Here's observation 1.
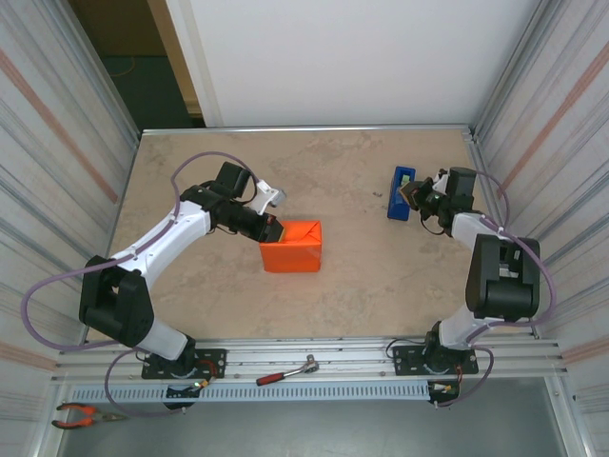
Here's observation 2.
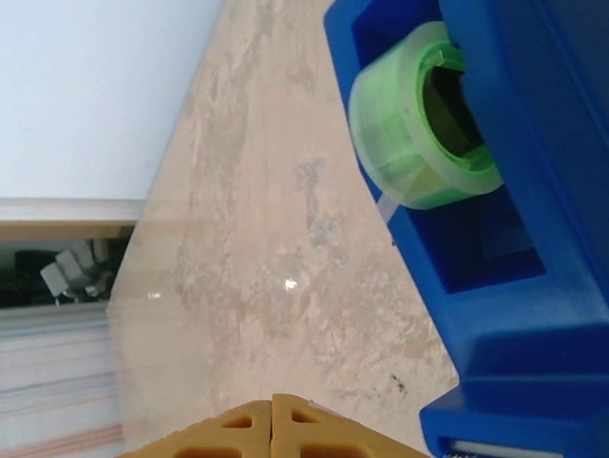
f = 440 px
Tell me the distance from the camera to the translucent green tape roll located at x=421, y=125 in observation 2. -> 104 mm
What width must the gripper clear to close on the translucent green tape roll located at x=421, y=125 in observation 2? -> 28 mm
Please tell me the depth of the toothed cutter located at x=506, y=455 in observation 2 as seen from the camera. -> 100 mm
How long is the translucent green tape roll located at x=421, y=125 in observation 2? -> 42 mm
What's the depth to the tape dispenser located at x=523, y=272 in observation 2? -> 112 mm
